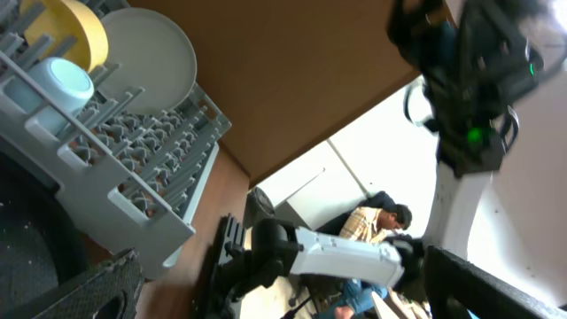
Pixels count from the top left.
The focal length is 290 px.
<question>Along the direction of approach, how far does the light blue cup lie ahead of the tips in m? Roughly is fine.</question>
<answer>0.26</answer>
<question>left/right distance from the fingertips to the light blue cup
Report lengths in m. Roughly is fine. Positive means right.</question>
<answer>-0.25</answer>
